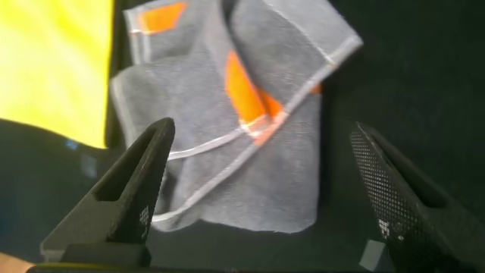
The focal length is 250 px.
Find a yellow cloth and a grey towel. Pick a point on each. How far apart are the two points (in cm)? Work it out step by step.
Yellow cloth: pixel (54, 30), depth ≈ 26.3 cm
Grey towel: pixel (238, 98), depth ≈ 17.4 cm
Offset in the image plane ≈ 21.8 cm
Depth offset = 26.3 - 17.4 = 8.9 cm
Distance = sqrt(offset in the image plane^2 + depth offset^2) = sqrt(21.8^2 + 8.9^2) = 23.5 cm
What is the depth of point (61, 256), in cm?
6.2
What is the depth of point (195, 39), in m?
0.214
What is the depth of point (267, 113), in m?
0.179
